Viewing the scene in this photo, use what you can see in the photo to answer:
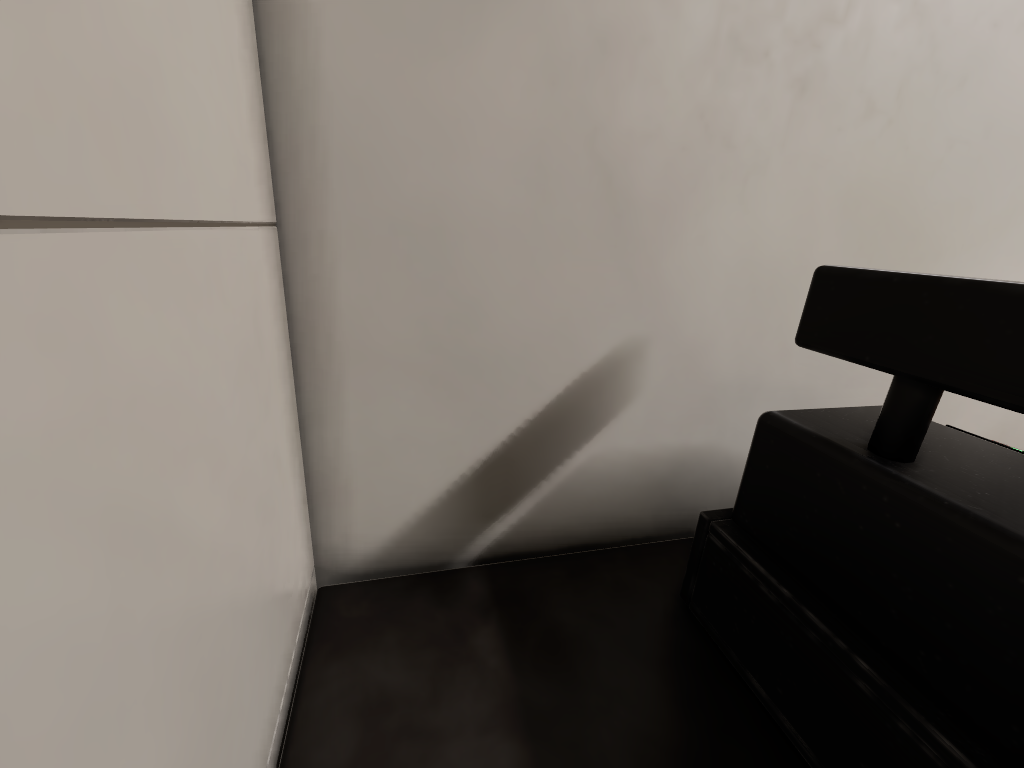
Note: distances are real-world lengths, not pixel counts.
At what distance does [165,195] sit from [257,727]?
27.1 cm

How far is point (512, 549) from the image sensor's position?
454 millimetres

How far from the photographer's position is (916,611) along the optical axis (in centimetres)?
23.5

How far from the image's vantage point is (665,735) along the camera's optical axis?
295 millimetres

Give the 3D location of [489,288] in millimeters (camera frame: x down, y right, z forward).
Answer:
(-79, -19, 356)

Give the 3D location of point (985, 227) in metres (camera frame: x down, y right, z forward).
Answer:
(-0.169, 0.512, 0.466)

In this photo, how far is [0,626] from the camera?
0.088 metres

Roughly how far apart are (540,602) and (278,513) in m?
0.240

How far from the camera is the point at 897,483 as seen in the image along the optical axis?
9.64 inches

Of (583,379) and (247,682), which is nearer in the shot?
(247,682)

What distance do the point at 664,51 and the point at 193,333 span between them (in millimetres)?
371

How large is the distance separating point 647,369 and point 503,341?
149mm

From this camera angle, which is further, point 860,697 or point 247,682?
point 860,697

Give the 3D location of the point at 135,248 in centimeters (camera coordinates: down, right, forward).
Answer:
(-4.3, -12.0, 13.8)

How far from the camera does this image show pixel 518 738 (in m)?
0.287

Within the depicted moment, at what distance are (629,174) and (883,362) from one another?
0.224 metres

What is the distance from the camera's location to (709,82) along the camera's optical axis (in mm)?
344

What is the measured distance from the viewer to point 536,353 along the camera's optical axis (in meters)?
0.386

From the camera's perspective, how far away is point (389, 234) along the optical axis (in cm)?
32.4

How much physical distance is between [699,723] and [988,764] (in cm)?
15.1

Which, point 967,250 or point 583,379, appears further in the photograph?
point 967,250

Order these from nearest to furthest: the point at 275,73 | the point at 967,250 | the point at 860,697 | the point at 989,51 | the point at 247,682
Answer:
1. the point at 247,682
2. the point at 860,697
3. the point at 275,73
4. the point at 989,51
5. the point at 967,250

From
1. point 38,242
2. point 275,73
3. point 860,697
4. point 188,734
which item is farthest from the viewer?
point 275,73
